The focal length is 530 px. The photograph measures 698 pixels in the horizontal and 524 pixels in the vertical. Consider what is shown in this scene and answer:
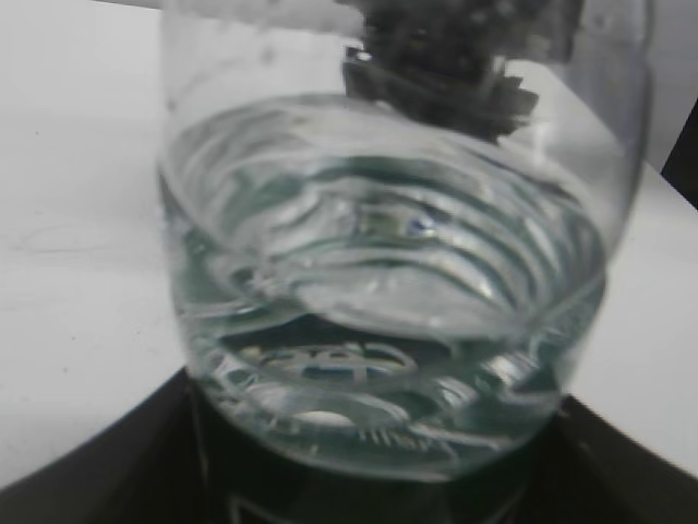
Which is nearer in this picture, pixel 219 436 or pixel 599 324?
pixel 219 436

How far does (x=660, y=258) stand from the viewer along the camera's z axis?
0.781 feet

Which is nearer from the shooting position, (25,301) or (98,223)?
(25,301)

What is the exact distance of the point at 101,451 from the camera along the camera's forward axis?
0.08 meters

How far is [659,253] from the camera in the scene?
0.24m

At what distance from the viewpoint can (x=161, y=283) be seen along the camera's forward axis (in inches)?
7.15

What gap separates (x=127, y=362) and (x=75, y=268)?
0.05 meters

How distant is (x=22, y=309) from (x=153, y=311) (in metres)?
0.04

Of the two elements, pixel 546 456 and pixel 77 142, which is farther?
pixel 77 142

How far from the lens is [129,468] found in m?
0.07

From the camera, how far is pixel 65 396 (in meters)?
0.14

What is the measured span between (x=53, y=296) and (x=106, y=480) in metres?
0.12

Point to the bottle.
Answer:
(393, 274)

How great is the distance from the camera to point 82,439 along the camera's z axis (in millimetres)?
131

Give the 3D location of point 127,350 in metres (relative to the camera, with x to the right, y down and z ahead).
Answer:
(-0.064, 0.031, 0.155)

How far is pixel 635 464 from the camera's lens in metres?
0.07

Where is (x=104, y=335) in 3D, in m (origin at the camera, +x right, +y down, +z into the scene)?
(-0.072, 0.027, 0.159)

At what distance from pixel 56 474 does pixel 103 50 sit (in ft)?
1.18
